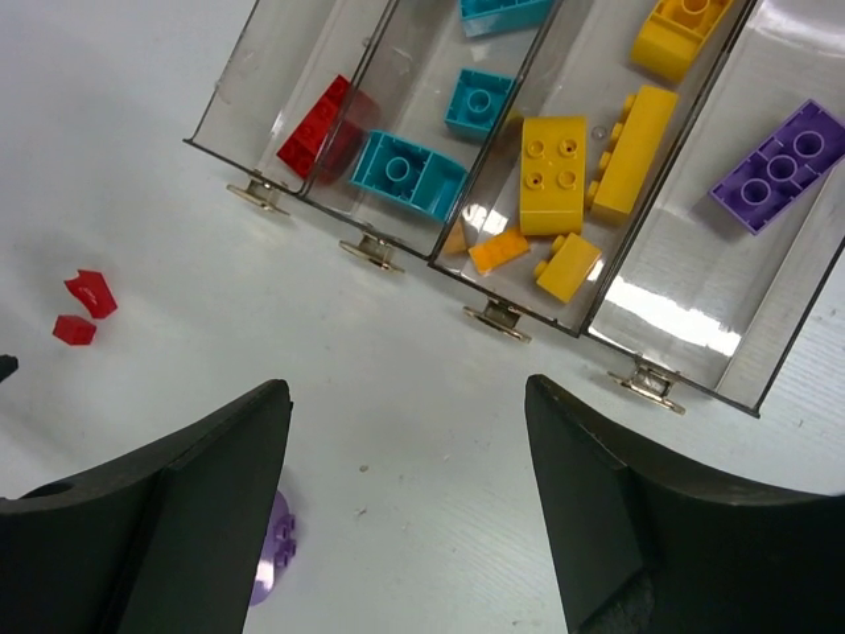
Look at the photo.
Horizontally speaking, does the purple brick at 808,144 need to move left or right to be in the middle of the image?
left
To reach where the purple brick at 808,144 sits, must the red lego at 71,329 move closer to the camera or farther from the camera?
closer
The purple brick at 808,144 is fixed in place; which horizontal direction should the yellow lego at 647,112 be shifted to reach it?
right
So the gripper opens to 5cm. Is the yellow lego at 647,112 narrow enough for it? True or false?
true
